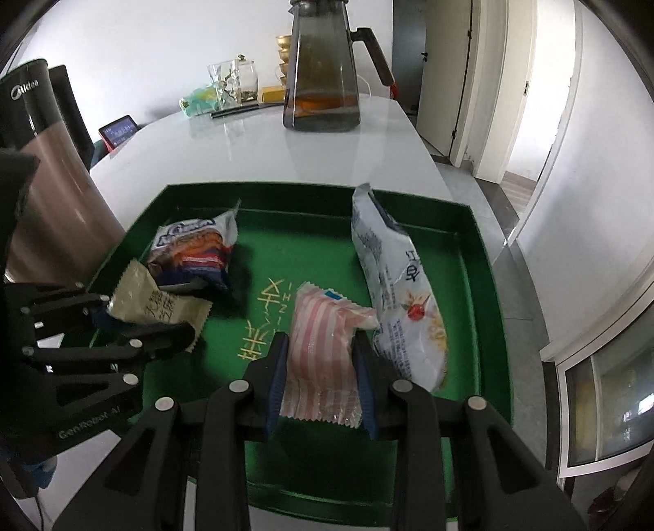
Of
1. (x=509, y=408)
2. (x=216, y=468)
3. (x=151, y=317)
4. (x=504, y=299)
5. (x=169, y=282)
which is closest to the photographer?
(x=216, y=468)

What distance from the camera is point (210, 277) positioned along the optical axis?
5.74 inches

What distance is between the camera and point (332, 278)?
0.584 ft

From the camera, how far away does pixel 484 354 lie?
129mm

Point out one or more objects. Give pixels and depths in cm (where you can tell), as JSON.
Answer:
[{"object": "long pale-blue packet", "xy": [393, 294], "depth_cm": 13.3}, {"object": "pink-striped packet", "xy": [323, 351], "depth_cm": 11.6}, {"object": "copper kettle", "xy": [45, 196]}]

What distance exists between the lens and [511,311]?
96.7 centimetres

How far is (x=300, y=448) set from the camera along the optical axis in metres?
0.111

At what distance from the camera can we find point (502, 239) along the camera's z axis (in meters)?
1.278

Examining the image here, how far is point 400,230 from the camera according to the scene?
148 mm

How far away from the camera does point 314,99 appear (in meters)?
0.327

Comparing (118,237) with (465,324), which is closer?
(465,324)

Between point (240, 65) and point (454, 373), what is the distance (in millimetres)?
739

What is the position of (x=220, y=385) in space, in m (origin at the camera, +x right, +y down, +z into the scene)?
(-0.059, 0.067, 0.130)

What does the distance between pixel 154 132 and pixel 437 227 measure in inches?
29.31

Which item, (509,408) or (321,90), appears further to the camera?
(321,90)

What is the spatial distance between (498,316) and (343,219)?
0.476ft

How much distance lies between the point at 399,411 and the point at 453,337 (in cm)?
10.0

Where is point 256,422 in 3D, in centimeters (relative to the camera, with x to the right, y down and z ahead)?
(-2.0, 4.6, 6.5)
